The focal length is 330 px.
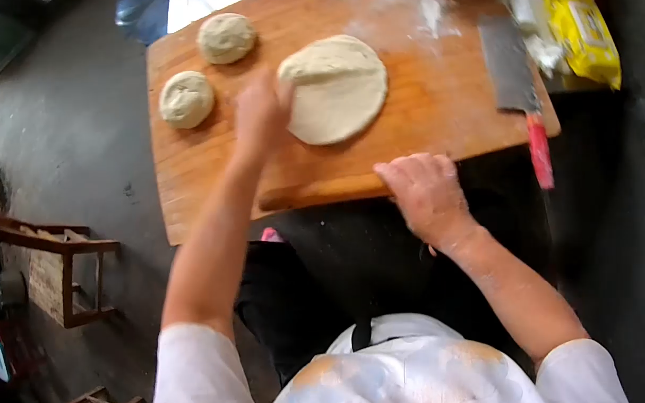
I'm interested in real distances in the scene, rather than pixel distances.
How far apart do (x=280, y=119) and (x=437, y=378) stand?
332 millimetres

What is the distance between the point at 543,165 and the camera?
391 millimetres

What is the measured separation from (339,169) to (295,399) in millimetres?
316

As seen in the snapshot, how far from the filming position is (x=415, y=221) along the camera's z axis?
0.364 m

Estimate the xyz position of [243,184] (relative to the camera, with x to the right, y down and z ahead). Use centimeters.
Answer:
(-8.9, -2.0, 36.1)

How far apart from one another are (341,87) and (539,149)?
0.308 meters

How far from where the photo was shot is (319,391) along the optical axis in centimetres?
26.1

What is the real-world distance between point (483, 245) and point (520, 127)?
0.728 feet

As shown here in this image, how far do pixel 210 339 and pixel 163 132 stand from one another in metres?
0.383

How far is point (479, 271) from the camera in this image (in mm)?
331

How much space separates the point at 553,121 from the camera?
408 mm

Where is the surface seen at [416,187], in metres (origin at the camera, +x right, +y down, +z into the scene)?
(0.108, -0.017, 0.365)

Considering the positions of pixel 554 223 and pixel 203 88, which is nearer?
pixel 203 88

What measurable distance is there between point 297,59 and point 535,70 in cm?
38.7

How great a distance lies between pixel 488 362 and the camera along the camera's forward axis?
0.254 m

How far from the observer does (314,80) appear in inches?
18.04

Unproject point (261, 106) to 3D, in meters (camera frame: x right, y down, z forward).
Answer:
(-0.075, -0.116, 0.378)

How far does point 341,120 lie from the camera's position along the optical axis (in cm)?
45.9

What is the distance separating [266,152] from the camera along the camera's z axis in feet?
1.246
